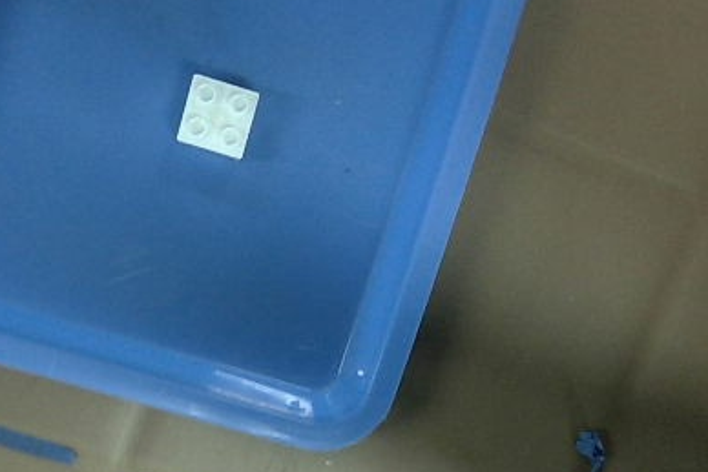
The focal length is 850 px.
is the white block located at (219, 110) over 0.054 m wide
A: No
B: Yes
A

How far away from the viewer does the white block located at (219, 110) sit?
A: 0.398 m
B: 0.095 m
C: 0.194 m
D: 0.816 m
A

